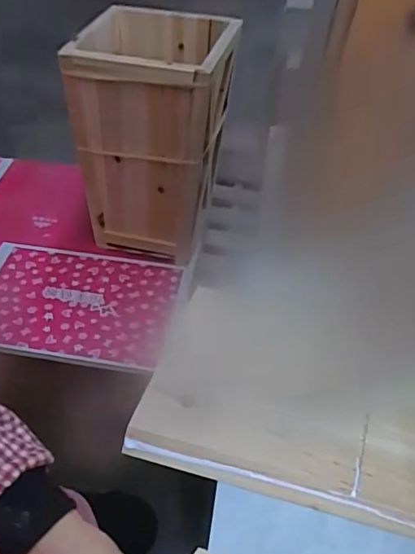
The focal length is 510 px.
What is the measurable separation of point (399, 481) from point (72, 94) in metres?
0.777

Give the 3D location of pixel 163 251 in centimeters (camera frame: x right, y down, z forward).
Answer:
(-9.7, -4.4, 107.5)

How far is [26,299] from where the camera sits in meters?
0.978

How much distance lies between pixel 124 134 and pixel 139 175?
7.3 cm

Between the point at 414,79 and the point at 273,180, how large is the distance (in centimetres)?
41.8

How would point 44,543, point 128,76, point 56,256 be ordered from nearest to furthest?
point 44,543 → point 128,76 → point 56,256

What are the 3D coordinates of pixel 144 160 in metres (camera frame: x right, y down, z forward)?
(-0.118, -0.195, 0.944)

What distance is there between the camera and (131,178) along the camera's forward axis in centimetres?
98.4

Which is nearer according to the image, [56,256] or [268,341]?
[268,341]

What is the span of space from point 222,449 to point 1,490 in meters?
0.189

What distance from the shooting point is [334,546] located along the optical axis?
1.286ft

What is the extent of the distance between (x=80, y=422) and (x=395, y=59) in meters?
0.802

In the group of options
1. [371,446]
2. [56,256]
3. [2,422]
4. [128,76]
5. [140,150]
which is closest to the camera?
[2,422]

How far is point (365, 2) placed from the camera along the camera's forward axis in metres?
0.517

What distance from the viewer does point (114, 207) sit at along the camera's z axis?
1043 mm

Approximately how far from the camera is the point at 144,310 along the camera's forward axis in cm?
96.9

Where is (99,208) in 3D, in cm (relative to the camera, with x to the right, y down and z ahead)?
(-22.5, -13.0, 106.0)

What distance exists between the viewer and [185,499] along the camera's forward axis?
79.5 centimetres

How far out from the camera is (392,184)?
635mm

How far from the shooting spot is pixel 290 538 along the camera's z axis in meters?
0.396

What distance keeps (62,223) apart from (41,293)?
0.752ft

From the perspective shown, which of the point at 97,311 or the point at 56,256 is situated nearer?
the point at 97,311

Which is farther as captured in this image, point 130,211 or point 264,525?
point 130,211
